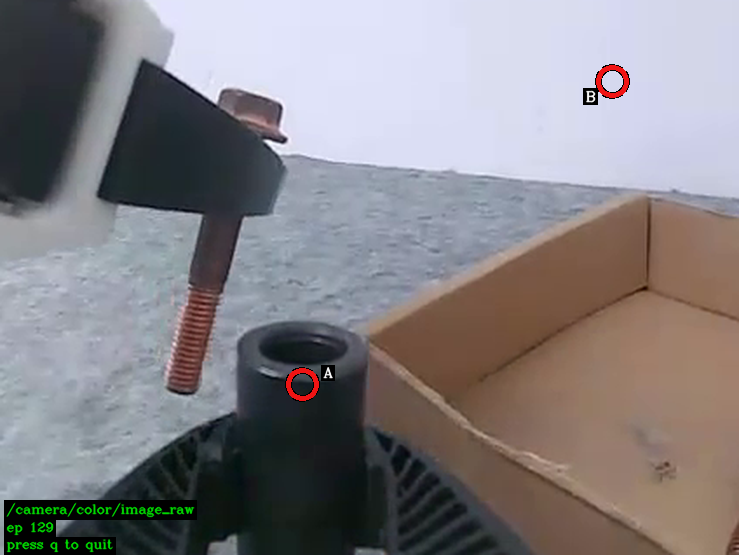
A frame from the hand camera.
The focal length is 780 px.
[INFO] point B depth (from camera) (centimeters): 41.1
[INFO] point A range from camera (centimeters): 10.3
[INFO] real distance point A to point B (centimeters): 35.6
